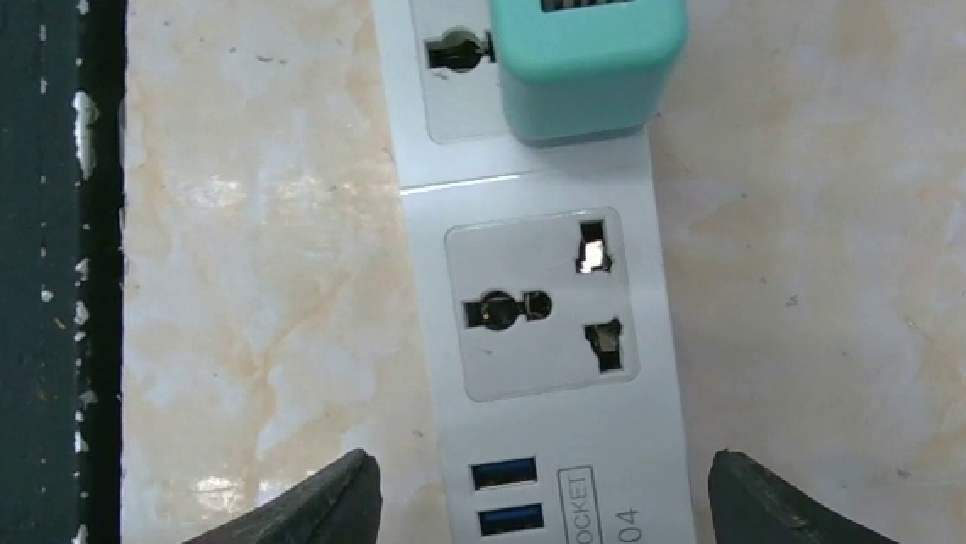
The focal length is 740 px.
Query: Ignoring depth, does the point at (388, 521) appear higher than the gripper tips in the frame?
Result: no
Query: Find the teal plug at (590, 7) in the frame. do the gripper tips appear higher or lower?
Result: lower
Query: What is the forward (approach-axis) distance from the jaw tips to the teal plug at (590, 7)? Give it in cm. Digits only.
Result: 1.4
